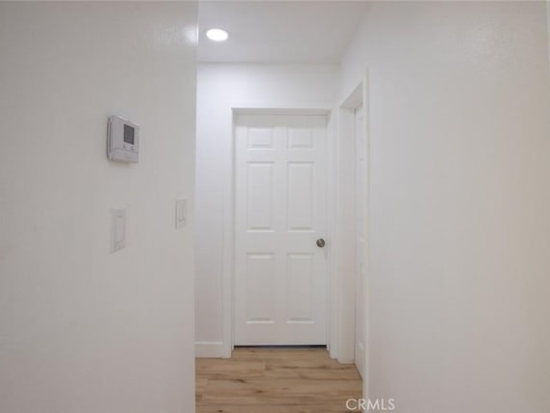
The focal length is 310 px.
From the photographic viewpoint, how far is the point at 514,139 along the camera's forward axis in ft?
2.26

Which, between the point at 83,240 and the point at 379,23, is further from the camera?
the point at 379,23

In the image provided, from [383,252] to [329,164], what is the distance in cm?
120

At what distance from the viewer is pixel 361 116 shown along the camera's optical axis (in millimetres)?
2255

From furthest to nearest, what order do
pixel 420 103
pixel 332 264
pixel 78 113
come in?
1. pixel 332 264
2. pixel 420 103
3. pixel 78 113

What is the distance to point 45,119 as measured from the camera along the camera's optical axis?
1.69 ft

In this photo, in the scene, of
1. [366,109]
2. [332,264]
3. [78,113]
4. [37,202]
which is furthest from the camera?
[332,264]

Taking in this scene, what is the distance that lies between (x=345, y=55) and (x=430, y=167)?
1592mm

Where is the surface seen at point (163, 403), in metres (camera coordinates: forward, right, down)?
(1.05, -0.37, 0.66)

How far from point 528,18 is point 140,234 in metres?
1.06

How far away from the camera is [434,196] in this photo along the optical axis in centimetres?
101

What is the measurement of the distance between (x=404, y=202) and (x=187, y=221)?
90 centimetres

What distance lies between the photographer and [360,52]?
1.91 meters

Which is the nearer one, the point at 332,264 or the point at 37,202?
the point at 37,202

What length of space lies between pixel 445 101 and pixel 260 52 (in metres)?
1.72

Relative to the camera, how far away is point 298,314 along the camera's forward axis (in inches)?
104

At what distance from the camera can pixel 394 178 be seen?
137 centimetres

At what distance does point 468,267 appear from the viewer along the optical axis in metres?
0.83

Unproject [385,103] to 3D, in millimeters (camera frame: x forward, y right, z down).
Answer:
(1486, 531, -498)

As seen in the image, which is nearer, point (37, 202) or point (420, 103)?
point (37, 202)

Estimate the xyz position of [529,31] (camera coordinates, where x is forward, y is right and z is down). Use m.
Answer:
(0.66, 0.55, -0.38)

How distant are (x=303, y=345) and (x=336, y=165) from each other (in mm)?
1552

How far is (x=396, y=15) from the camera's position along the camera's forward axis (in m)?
1.33
